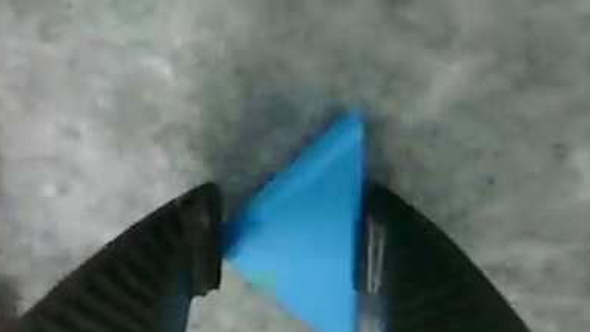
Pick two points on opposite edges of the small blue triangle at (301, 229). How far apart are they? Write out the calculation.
True size ≈ 2.3 cm
Endpoints: (224, 226), (363, 233)
Size in the image = √((363 - 224)² + (233 - 226)²) = 139 px
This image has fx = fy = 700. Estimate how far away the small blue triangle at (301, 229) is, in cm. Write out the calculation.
Depth = focal length · true size / size in the image = 700 · 2.3 / 139 = 11.6 cm
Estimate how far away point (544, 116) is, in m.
0.11
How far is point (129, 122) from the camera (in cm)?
11.3
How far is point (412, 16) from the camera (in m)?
0.10
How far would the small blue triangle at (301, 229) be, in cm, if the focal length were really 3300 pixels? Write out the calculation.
Depth = focal length · true size / size in the image = 3300 · 2.3 / 139 = 54.6 cm
